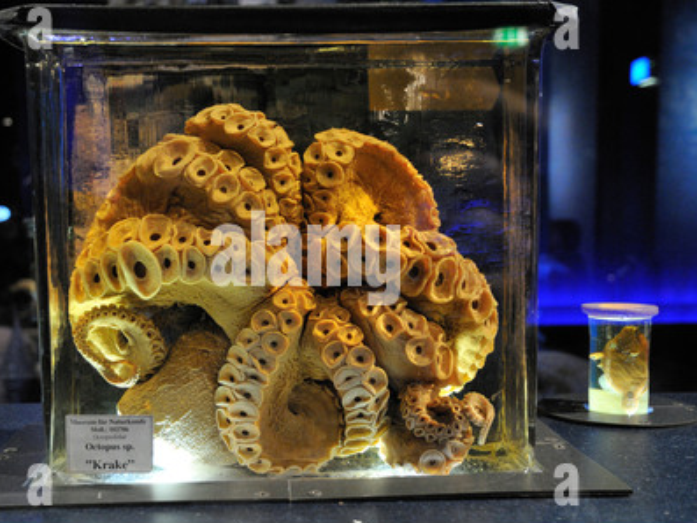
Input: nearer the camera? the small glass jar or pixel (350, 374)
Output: Pixel (350, 374).
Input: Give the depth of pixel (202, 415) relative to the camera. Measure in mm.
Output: Roughly 897 mm.
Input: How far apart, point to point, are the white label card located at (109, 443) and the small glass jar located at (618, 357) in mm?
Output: Roughly 553 mm.
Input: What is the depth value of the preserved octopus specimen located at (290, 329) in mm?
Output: Roughly 854 mm.
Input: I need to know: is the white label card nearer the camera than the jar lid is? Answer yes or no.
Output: Yes.
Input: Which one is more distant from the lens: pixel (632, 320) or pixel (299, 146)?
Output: Pixel (632, 320).
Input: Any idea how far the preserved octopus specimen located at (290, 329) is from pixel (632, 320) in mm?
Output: Roughly 455 mm.
